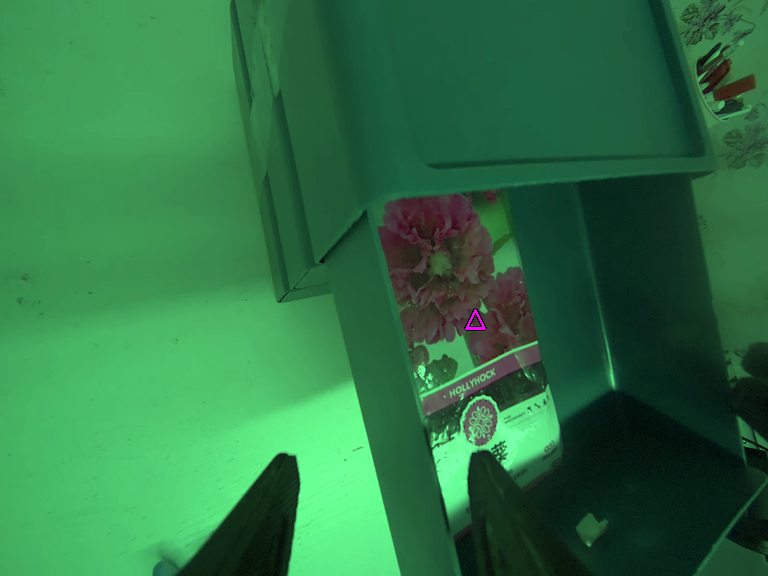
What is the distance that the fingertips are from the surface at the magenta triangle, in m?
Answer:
0.094 meters
